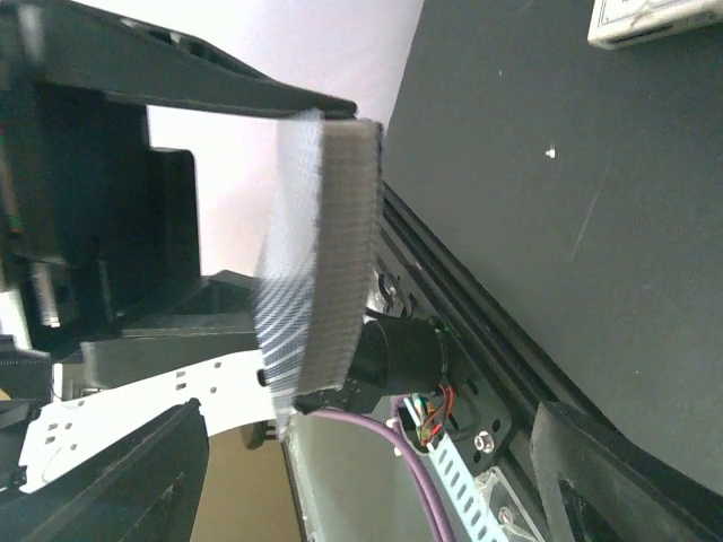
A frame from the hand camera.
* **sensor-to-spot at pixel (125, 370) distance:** 135 mm
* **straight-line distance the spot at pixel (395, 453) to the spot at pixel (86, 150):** 392 mm
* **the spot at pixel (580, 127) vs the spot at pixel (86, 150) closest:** The spot at pixel (86, 150)
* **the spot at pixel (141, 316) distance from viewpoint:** 149 mm
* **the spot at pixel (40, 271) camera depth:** 132 mm
